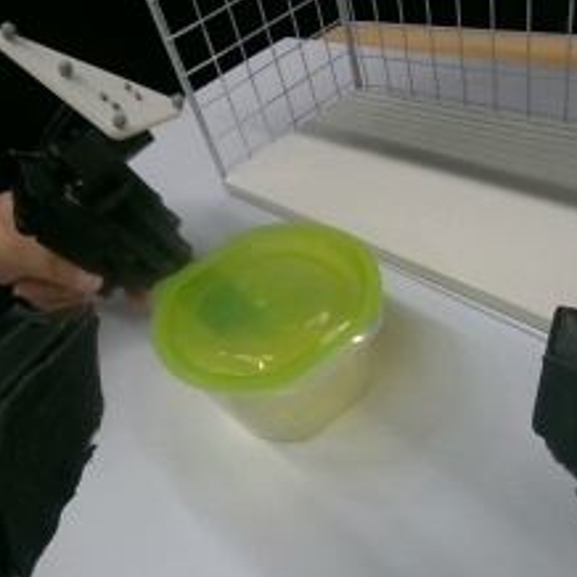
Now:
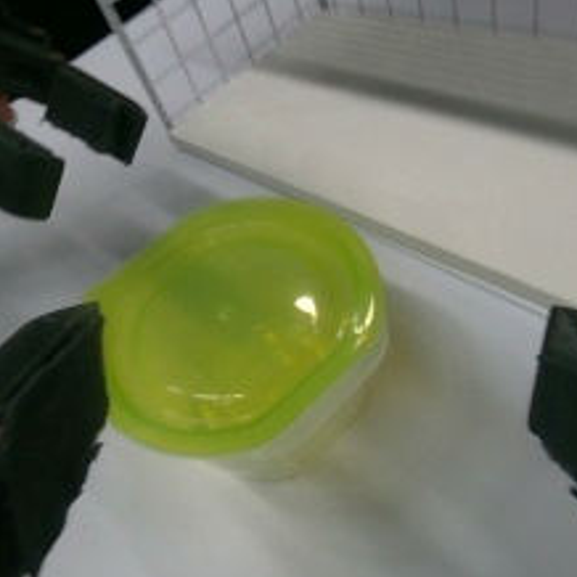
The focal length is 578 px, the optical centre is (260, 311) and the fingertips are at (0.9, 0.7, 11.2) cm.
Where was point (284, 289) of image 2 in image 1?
[308, 289]
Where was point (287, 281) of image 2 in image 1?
[311, 284]
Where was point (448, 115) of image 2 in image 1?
[453, 174]
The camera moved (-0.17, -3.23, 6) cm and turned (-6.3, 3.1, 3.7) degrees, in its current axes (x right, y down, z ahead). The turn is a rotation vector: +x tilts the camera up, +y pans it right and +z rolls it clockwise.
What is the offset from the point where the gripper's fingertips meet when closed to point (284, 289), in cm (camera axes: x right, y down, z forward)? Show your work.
Same point in image 1: (308, 289)
Lens distortion: small
Without the rotation = (308, 289) rotated by (6.3, -3.1, -3.7) degrees = (273, 223)
Parallax in y = 223 - 289 = -66 px
Pixels from centre = 223 - 311 = -88 px
Depth = (focal length * move down - pixels from centre * move ahead) / parallax = (578 * (-3.23) - (-88) * 6) / (-66) = (-1866.94 - (-528)) / (-66) = -1338.94 / (-66) = 20.3 cm
Right of the camera = (x - centre x) * depth / focal length = (284 - 260) * 20.3 / 578 = 0.8 cm
Down from the camera = (y - centre y) * depth / focal length = (289 - 311) * 20.3 / 578 = -0.8 cm
From the fingertips = (right, down, depth) - fingertips = (0.8, -0.8, 20.3) - (0.9, 0.7, 11.2) = (-0.1, -1.5, 9.1) cm
If I closed now, would that point be between the fingertips? no
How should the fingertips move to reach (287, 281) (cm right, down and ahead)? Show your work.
Same point in image 1: (311, 284)
Lens distortion: small
Without the rotation = (311, 284) rotated by (6.3, -3.1, -3.7) degrees = (276, 218)
Parallax in y = 218 - 281 = -63 px
Pixels from centre = 218 - 311 = -93 px
Depth = (focal length * move down - pixels from centre * move ahead) / parallax = (578 * (-3.23) - (-93) * 6) / (-63) = (-1866.94 - (-558)) / (-63) = -1308.94 / (-63) = 20.8 cm
Right of the camera = (x - centre x) * depth / focal length = (287 - 260) * 20.8 / 578 = 1.0 cm
Down from the camera = (y - centre y) * depth / focal length = (281 - 311) * 20.8 / 578 = -1.1 cm
From the fingertips = (right, down, depth) - fingertips = (1.0, -1.1, 20.8) - (0.9, 0.7, 11.2) = (0.1, -1.8, 9.6) cm
If I closed now, would that point be between the fingertips? no
